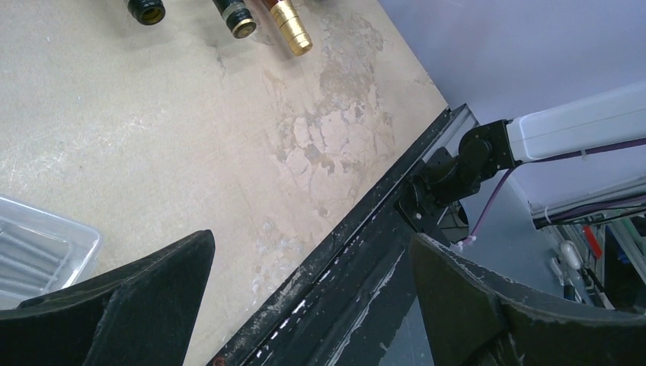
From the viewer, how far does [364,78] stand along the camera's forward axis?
0.54 meters

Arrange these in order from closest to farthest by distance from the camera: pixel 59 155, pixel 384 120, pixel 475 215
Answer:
pixel 59 155 → pixel 384 120 → pixel 475 215

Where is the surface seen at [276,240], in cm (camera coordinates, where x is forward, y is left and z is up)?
(34.1, 5.2, -5.8)

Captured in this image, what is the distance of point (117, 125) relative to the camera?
28.6 centimetres

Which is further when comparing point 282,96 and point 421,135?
point 421,135

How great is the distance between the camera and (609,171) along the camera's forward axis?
628 millimetres

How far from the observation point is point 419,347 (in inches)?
15.39

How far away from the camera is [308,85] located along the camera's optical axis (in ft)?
1.49

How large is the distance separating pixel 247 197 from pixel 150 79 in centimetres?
14.9

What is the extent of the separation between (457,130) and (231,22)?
491 millimetres

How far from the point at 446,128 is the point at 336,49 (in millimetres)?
274

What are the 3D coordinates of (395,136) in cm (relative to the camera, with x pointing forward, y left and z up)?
(53.6, -11.1, 7.7)

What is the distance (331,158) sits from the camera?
43.0 cm

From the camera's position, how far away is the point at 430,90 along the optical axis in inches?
26.21

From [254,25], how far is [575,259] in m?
0.80

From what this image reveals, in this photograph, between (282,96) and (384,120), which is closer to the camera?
(282,96)

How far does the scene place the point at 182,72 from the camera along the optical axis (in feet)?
1.12
